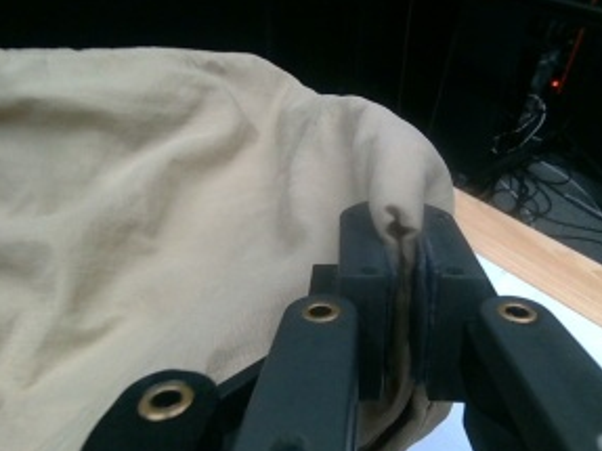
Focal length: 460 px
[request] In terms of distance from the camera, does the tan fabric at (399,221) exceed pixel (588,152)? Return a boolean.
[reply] False
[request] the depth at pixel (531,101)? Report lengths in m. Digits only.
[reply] 1.558
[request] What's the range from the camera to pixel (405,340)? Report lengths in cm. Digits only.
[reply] 9.1
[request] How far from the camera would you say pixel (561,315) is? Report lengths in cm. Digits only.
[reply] 31.8
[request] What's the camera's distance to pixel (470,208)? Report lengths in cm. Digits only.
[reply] 44.6
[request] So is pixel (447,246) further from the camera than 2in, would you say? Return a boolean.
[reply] True
